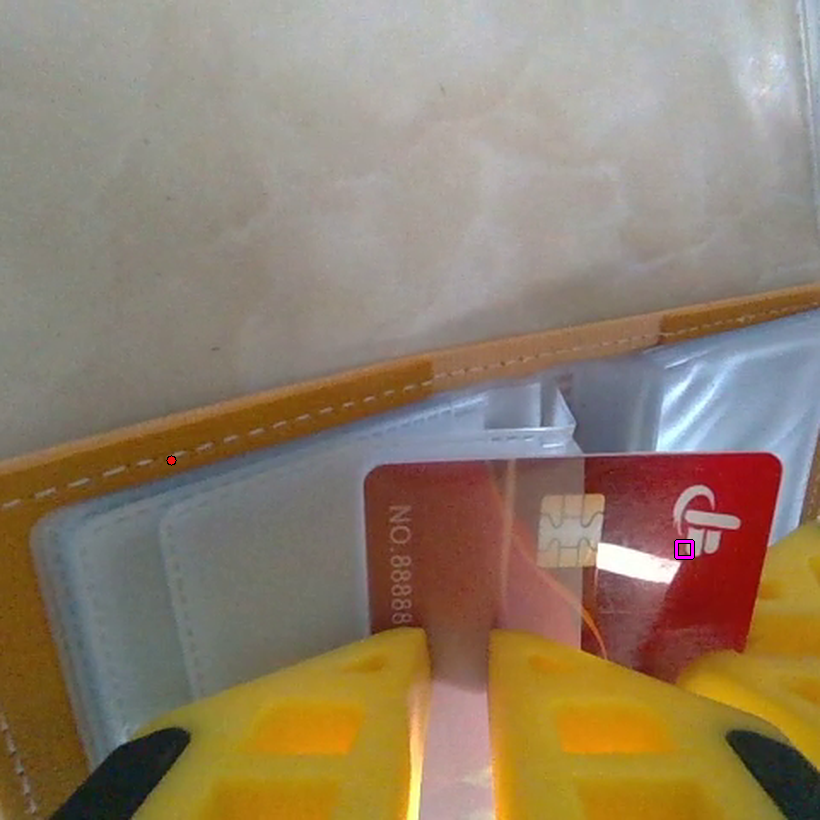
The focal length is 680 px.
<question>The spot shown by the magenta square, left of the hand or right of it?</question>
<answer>right</answer>
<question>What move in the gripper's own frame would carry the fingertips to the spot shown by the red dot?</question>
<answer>30 millimetres to the left, 36 millimetres up, 7 millimetres back</answer>
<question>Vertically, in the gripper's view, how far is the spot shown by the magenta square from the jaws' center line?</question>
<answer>17 millimetres up</answer>
